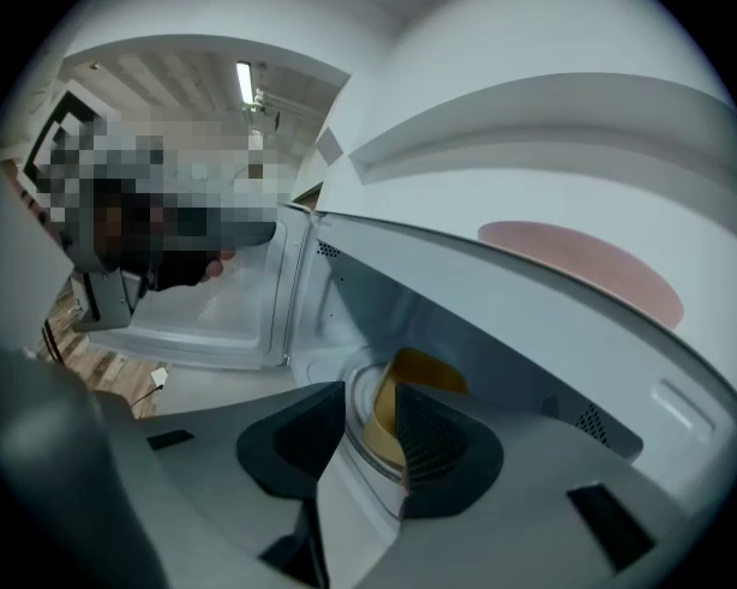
**200 mm — is the yellow container near column 411, row 367 closer than that to the camera?**
no

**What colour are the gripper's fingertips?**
Black or dark grey.

**Tell me the distance from the viewpoint to point column 373, row 260. (in millimeters) Digits only.**
122

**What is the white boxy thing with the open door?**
It looks like a microwave.

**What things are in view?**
There is an open microwave with a container inside, gripper jaws, a person whose face is pixelated, a ceiling light and a wood-look floor.

**please estimate depth for point column 527, row 252
(in millimeters) Digits only.**
109

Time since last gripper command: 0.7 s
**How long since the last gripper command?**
The last gripper command was 0.7 s ago.

